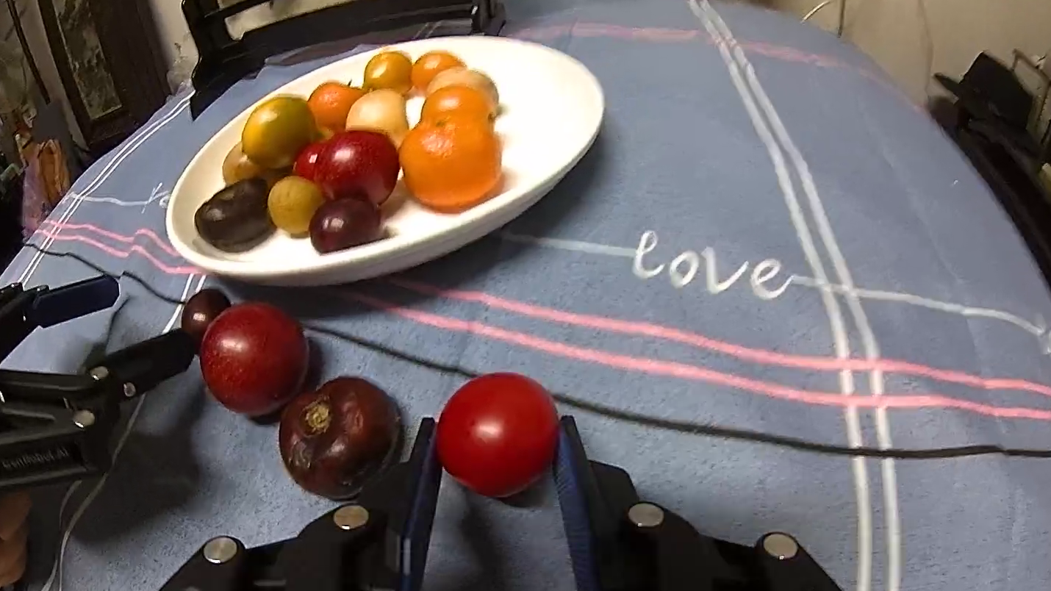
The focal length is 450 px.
Prompt: how far is the dark purple fruit at (336, 432) from the cloth at (769, 246) in real life
Measure in centimetres. Digits only.
Response: 18.2

Prompt: I'm trying to tell which is farther from the camera, the dark purple fruit at (336, 432) or the plate at (553, 104).
Response: plate

Prompt: will need to grip the red tomato at (500, 425), how wide is it
Measure in centimetres. Digits only.
Response: 2.9

Prompt: Next, the distance between the red fruit at (255, 352) and the red tomato at (500, 425). Measure in centimetres. Digits only.
Response: 8.9

Prompt: The cloth at (769, 246) and the red fruit at (255, 352): which one is nearer to the camera?
Response: red fruit

